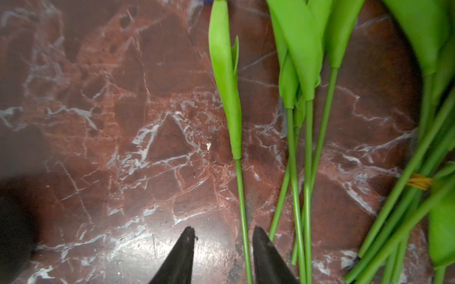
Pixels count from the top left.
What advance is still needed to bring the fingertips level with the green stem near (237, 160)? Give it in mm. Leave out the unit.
61

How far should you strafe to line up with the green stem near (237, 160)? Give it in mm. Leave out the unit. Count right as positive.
16

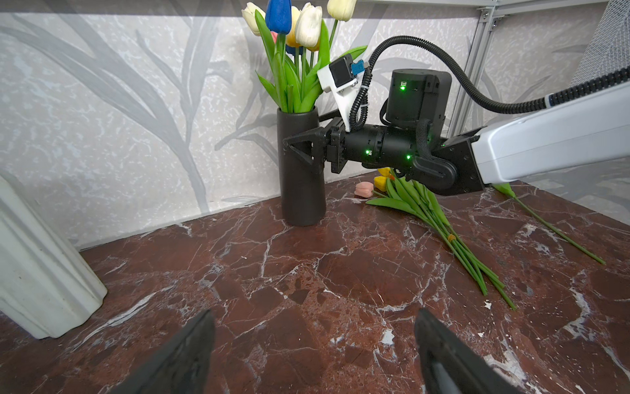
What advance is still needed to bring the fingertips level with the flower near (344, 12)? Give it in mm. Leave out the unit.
305

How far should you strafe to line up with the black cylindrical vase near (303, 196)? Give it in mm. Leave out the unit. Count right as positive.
-16

